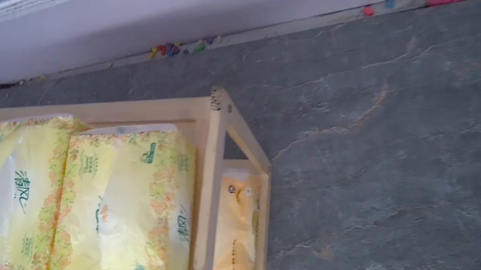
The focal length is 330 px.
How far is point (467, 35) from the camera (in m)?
0.421
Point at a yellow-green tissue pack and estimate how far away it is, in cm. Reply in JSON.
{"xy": [123, 220], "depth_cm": 21.9}
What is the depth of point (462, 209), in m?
0.376
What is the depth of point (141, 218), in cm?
21.5
